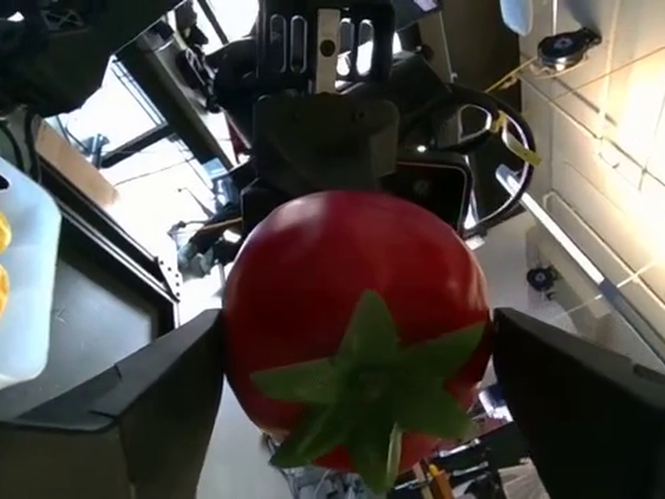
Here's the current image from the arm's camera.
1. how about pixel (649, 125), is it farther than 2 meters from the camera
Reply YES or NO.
YES
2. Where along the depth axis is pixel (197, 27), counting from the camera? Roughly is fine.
about 1.0 meters
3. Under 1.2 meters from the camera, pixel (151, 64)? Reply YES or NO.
YES
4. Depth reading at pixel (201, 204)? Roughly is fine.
about 3.4 meters
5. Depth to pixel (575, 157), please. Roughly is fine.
about 4.6 meters
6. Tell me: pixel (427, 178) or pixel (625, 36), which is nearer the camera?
pixel (427, 178)
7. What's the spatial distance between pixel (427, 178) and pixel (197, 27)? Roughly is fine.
about 1.0 meters
